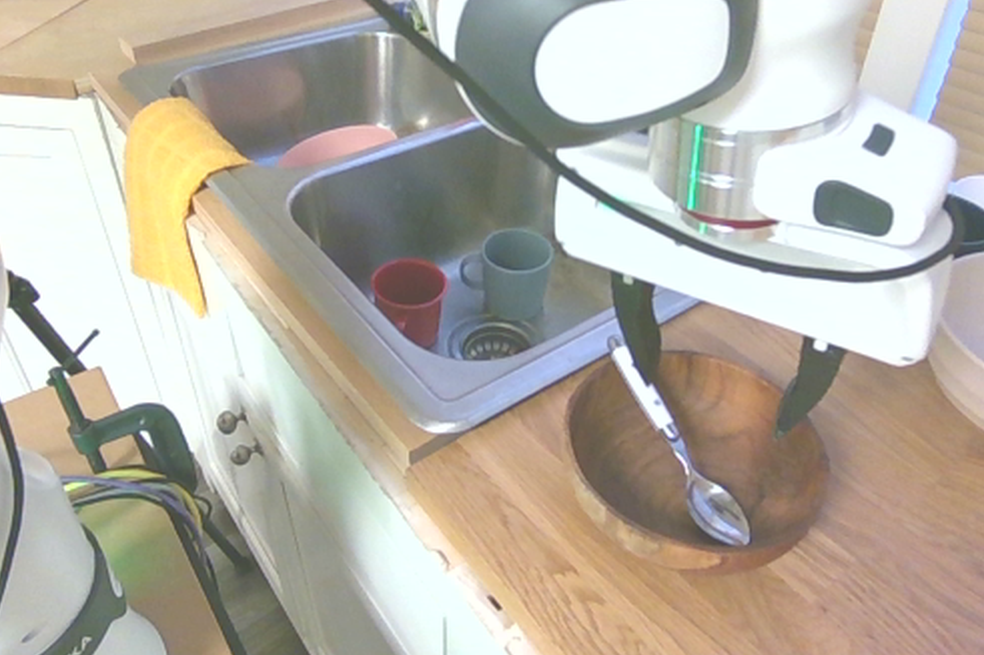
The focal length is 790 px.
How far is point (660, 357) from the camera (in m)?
0.513
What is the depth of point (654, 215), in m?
0.419
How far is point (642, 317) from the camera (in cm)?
47.6
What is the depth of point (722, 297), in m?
0.418
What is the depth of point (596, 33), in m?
0.272
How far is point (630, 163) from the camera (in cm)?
41.0
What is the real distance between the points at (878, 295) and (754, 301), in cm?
6.1
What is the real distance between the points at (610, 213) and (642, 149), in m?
0.041
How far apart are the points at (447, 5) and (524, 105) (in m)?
0.051
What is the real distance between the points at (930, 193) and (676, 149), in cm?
10.3
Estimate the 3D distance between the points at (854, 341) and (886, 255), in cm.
6.2
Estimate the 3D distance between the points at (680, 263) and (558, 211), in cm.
7.7
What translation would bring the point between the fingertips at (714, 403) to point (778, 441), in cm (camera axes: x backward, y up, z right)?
3.2, -1.6, 2.7
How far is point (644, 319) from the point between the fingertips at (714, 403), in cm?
7.5
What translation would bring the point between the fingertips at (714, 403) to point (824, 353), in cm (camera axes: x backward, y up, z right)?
9.0, 4.3, 2.7
